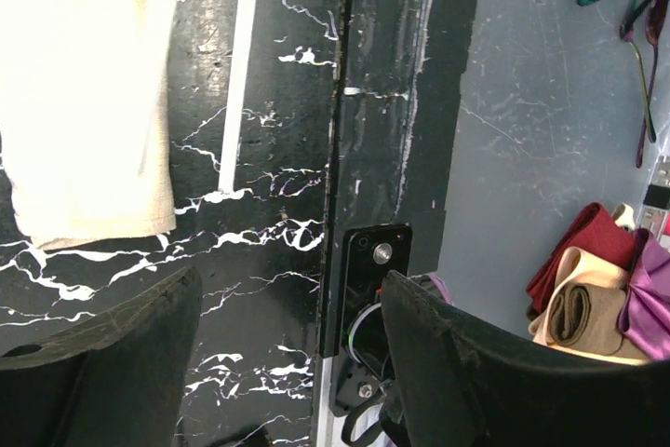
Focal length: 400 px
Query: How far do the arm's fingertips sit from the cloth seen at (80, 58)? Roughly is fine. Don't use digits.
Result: sixteen centimetres
